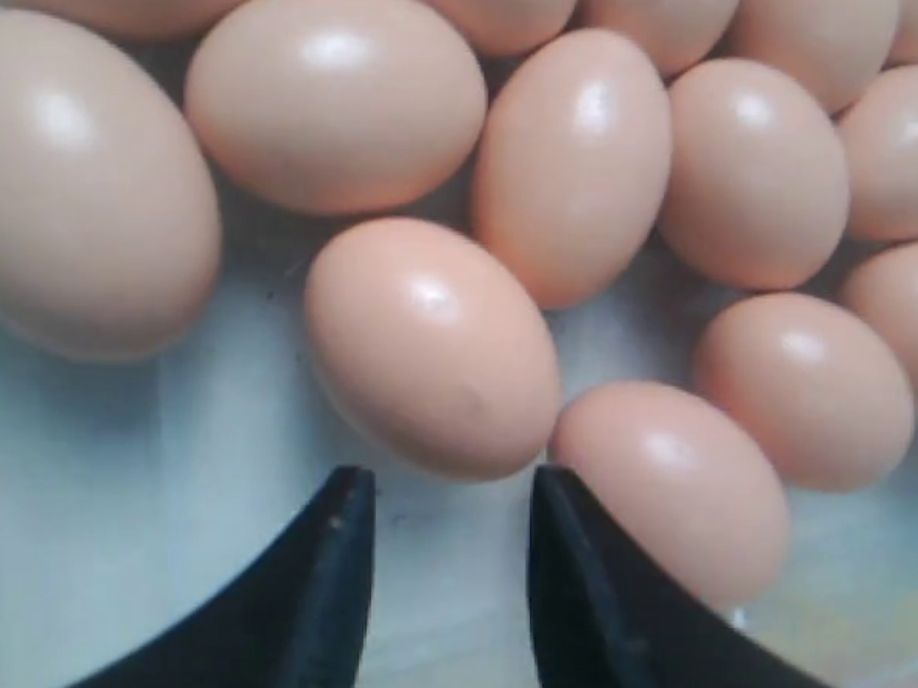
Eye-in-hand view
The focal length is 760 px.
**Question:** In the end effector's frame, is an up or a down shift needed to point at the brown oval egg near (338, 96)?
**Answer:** Up

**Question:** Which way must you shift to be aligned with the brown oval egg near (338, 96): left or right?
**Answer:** left

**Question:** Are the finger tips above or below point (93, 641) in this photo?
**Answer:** Above

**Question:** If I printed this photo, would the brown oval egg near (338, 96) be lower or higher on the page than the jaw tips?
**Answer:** Higher

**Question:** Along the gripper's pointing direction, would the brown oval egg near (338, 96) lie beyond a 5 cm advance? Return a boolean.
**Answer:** False

